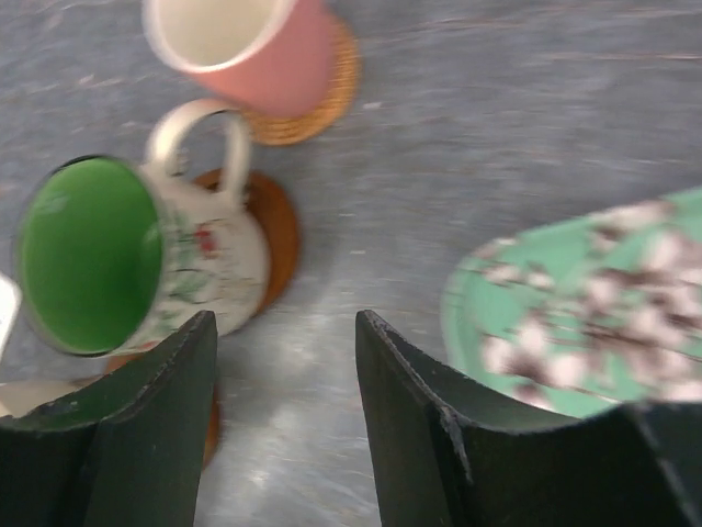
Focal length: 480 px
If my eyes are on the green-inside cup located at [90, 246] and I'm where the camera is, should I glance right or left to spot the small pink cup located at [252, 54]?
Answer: right
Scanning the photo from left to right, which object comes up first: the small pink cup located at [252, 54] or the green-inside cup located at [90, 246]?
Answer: the green-inside cup
